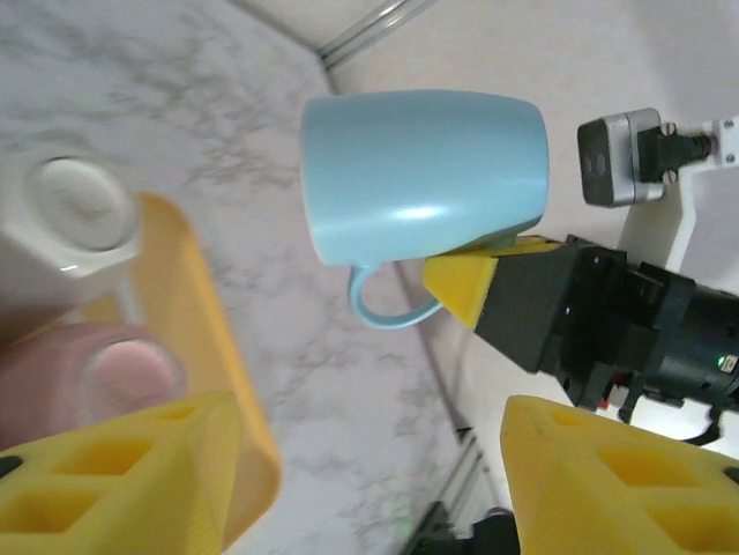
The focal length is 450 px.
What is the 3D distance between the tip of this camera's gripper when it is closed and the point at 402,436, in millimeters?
527

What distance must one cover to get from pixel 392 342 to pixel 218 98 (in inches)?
15.18

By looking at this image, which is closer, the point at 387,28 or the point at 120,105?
the point at 120,105

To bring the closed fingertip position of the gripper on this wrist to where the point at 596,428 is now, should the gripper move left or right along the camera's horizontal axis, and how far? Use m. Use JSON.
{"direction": "right", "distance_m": 0.037}

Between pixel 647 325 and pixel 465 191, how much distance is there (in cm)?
9.0

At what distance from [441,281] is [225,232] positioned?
283 millimetres

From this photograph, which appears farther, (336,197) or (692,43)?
(692,43)

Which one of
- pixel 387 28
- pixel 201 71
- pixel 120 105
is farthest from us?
pixel 387 28

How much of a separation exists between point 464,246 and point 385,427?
0.404 meters

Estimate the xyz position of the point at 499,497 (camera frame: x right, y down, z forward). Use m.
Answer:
(0.232, 0.392, 0.793)

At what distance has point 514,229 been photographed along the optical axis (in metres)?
0.205

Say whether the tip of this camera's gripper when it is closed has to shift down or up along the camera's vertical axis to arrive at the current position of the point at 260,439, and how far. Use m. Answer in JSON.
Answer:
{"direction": "down", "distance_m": 0.107}

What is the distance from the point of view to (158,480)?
0.062 meters

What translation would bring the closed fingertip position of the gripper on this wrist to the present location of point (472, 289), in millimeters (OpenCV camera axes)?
(46, -23, 109)

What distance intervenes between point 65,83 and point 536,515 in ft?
1.369

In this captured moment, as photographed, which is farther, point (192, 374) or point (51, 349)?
point (192, 374)

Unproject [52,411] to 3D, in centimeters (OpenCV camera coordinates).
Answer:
(-11.6, 5.0, 16.5)

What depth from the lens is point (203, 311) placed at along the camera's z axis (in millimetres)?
379

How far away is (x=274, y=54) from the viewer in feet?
2.114

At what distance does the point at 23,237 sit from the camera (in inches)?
7.03

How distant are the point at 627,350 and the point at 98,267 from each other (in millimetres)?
227

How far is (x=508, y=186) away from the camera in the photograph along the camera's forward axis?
0.621 ft

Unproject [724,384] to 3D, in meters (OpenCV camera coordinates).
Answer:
(0.158, 0.048, 0.198)

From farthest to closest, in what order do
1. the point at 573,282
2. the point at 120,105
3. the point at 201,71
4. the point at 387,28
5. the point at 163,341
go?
1. the point at 387,28
2. the point at 201,71
3. the point at 120,105
4. the point at 163,341
5. the point at 573,282

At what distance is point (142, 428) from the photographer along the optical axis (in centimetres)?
7.3

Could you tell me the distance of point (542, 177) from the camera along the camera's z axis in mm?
190

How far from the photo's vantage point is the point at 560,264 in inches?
7.63
